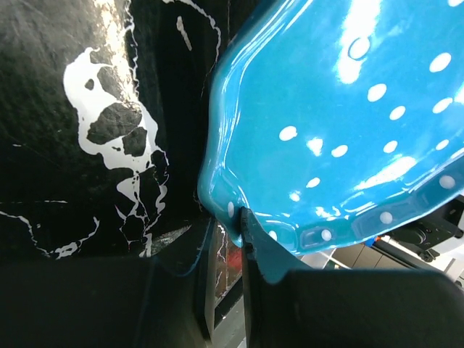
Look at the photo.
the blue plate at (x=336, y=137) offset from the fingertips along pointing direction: 0.035 metres
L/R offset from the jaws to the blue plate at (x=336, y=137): right 0.058 metres
